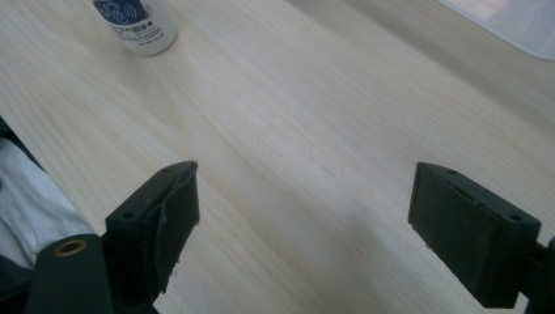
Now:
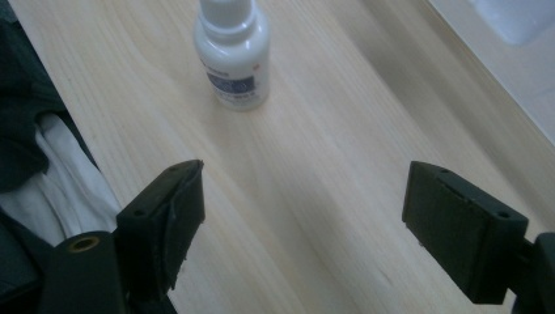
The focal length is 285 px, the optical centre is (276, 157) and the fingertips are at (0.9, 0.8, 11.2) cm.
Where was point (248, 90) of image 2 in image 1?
[142, 18]
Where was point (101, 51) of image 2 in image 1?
[12, 37]
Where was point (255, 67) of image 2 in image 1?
out of view
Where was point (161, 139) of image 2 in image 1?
[79, 97]
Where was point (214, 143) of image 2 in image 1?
[131, 89]
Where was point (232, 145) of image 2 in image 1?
[149, 87]
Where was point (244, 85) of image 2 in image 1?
[131, 8]
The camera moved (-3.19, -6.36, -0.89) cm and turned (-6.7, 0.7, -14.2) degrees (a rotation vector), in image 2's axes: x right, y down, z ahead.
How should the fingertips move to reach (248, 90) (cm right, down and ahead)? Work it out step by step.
Match in image 1: (142, 18)
Lens distortion: small
Without the rotation = (142, 18) rotated by (6.7, -0.7, 14.2) degrees = (173, -59)
Disparity in y = -59 - 90 = -149 px
Pixels from centre = -59 - 157 = -216 px
Depth = (focal length · move down - pixels from centre · move ahead) / disparity = (285 · (-6.36) - (-216) · (-0.89)) / (-149) = (-1812.6 - 192.24) / (-149) = -2004.84 / (-149) = 13.5 cm
Right of the camera = (x - centre x) · depth / focal length = (248 - 276) · 13.5 / 285 = -1.3 cm
Down from the camera = (y - centre y) · depth / focal length = (90 - 157) · 13.5 / 285 = -3.2 cm
Offset = (right, down, depth) - fingertips = (-1.3, -3.2, 13.5) - (0.9, 0.8, 11.2) = (-2.2, -4.0, 2.3) cm
Between the fingers? no
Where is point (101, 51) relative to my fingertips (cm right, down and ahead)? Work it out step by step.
Match in image 1: (12, 37)
Lens distortion: small
Without the rotation = (12, 37) rotated by (6.7, -0.7, 14.2) degrees = (31, -75)
Disparity in y = -75 - 51 = -126 px
Pixels from centre = -75 - 157 = -232 px
Depth = (focal length · move down - pixels from centre · move ahead) / disparity = (285 · (-6.36) - (-232) · (-0.89)) / (-126) = (-1812.6 - 206.48) / (-126) = -2019.08 / (-126) = 16.0 cm
Right of the camera = (x - centre x) · depth / focal length = (101 - 276) · 16.0 / 285 = -9.8 cm
Down from the camera = (y - centre y) · depth / focal length = (51 - 157) · 16.0 / 285 = -6.0 cm
Offset = (right, down, depth) - fingertips = (-9.8, -6.0, 16.0) - (0.9, 0.8, 11.2) = (-10.7, -6.8, 4.8) cm
Between the fingers? no
